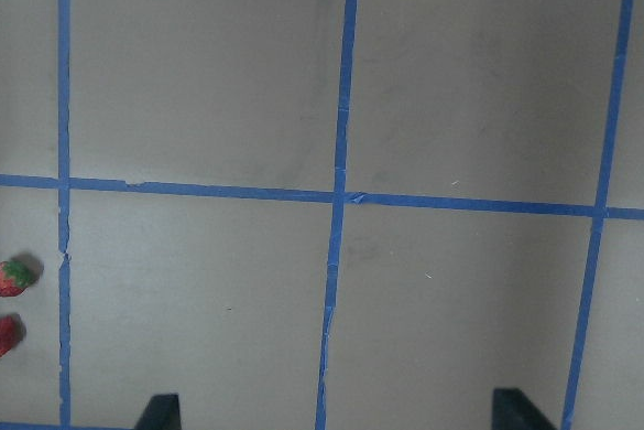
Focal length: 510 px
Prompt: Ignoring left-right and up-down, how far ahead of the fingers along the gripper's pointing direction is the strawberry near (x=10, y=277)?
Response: About 273 millimetres

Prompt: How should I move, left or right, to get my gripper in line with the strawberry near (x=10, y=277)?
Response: Left

